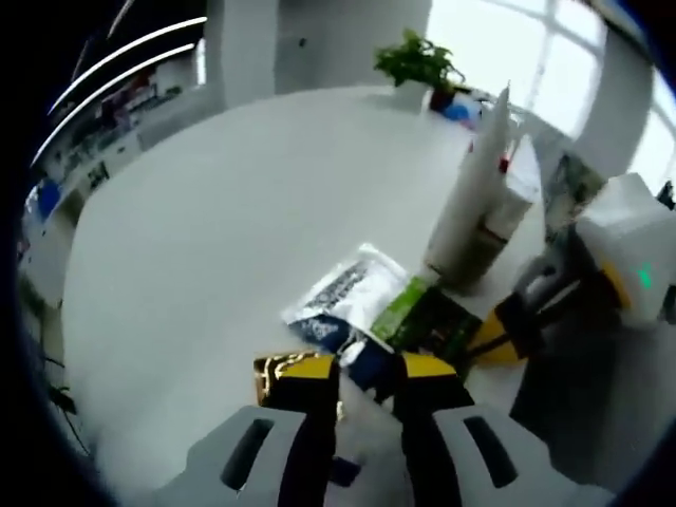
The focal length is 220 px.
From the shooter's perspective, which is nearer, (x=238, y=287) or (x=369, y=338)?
(x=369, y=338)

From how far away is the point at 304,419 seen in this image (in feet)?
0.19

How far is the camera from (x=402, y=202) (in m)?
0.30

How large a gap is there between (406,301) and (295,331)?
3.94 inches

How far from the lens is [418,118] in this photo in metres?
0.64

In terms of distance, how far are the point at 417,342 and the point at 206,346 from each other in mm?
185

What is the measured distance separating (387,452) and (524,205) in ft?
0.67

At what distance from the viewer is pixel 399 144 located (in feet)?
1.46

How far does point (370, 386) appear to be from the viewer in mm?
149

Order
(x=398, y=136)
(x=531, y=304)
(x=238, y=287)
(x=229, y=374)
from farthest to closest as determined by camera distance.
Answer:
(x=398, y=136) > (x=238, y=287) > (x=229, y=374) > (x=531, y=304)

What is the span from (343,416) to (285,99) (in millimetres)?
1066

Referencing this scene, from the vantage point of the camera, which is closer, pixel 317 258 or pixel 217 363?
pixel 217 363

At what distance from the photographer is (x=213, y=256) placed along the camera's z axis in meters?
0.21

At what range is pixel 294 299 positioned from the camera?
194mm

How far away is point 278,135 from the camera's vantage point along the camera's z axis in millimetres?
441

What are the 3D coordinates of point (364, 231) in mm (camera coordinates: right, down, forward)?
(5, -32, 254)

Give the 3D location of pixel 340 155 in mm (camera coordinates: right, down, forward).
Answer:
(-36, -190, 377)

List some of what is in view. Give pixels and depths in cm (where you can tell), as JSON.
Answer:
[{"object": "tall white tube", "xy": [472, 195], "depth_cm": 12.4}, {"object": "potted plant", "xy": [417, 58]}, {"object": "silver-and-blue sachet", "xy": [340, 299], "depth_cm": 19.5}, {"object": "white table", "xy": [211, 211], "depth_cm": 26.1}, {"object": "green-and-black sachet", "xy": [430, 322], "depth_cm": 18.5}, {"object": "gold foil packet", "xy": [273, 368], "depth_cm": 15.2}]
